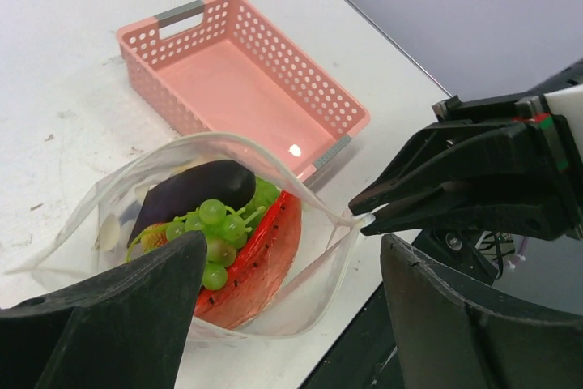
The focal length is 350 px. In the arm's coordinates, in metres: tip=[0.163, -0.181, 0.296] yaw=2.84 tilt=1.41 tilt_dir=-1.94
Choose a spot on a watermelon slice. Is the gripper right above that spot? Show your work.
Watermelon slice: at (228, 305)
Where the gripper would land: (233, 305)
Offset right in the image ≈ -0.003 m
Offset up in the image ≈ 0.000 m
Image right, in the arm's axes = (cos(yaw), sin(yaw)) = (cos(2.84), sin(2.84)) = (-0.955, 0.297)
Image up, in the arm's axes = (-sin(yaw), cos(yaw)) = (-0.297, -0.955)
Move = offset right · image right + offset up · image up = -0.003 · (-0.955, 0.297) + 0.000 · (-0.297, -0.955) = (0.003, -0.001) m
Target = tip + move = (0.163, -0.181) + (0.003, -0.001) = (0.166, -0.182) m
Length of the move = √(0.003² + (-0.001)²) = 0.003 m
Lined up (within 0.02 m)? 0.003 < 0.02, so yes
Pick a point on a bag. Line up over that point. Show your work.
Bag: at (87, 250)
Where the gripper would land: (233, 305)
Offset right in the image ≈ -0.141 m
Offset up in the image ≈ 0.077 m
Image right, in the arm's axes = (cos(yaw), sin(yaw)) = (cos(2.84), sin(2.84)) = (-0.955, 0.297)
Image up, in the arm's axes = (-sin(yaw), cos(yaw)) = (-0.297, -0.955)
Move = offset right · image right + offset up · image up = -0.141 · (-0.955, 0.297) + 0.077 · (-0.297, -0.955) = (0.112, -0.115) m
Target = tip + move = (0.163, -0.181) + (0.112, -0.115) = (0.275, -0.296) m
Length of the move = √(0.112² + (-0.115)²) = 0.161 m
Already lined up (within 0.02 m)? 0.161 ≥ 0.02, so no
